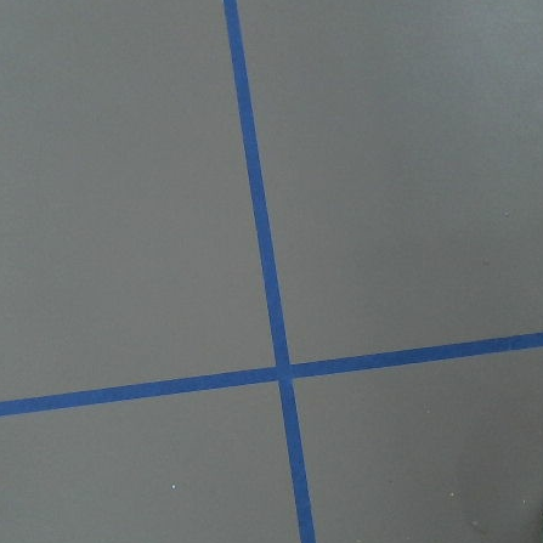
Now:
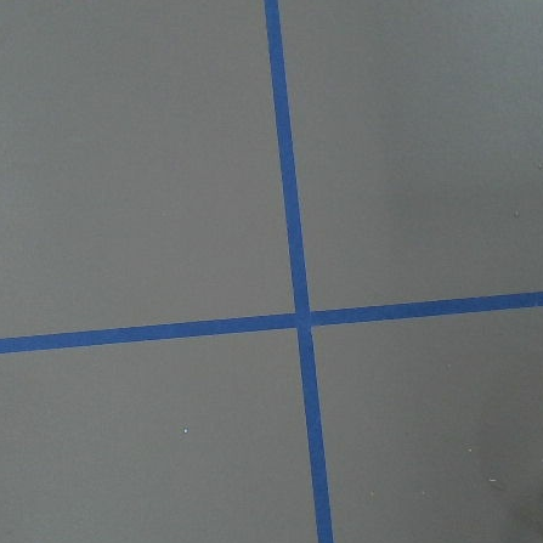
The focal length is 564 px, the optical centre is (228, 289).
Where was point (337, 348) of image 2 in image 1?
[318, 399]
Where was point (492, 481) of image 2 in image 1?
[475, 524]
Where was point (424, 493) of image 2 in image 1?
[409, 539]
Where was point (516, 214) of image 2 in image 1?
[486, 261]
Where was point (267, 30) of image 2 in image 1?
[238, 92]
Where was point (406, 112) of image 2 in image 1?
[375, 166]
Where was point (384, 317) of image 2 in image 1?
[362, 367]
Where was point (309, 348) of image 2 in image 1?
[290, 400]
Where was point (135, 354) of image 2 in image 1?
[121, 413]
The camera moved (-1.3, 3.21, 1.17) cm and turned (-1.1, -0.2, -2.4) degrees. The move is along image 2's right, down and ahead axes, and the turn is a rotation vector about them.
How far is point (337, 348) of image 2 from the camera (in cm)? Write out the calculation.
Same point in image 1: (318, 399)
Lens distortion: small
With the camera's turn undone = (318, 399) rotated by (1.1, 0.2, 2.4) degrees = (315, 392)
Disparity in y = 392 - 348 = 44 px
Pixels from centre = 392 - 289 = 103 px
Depth = (focal length * move down - pixels from centre * move ahead) / disparity = (564 * 3.21 - 103 * 1.17) / 44 = (1810.44 - 120.51) / 44 = 1689.93 / 44 = 38.4 cm
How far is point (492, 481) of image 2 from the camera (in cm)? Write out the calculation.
Same point in image 1: (475, 524)
Lens distortion: small
With the camera's turn undone = (475, 524) rotated by (1.1, 0.2, 2.4) degrees = (466, 522)
Disparity in y = 522 - 481 = 41 px
Pixels from centre = 522 - 289 = 233 px
Depth = (focal length * move down - pixels from centre * move ahead) / disparity = (564 * 3.21 - 233 * 1.17) / 41 = (1810.44 - 272.61) / 41 = 1537.83 / 41 = 37.5 cm
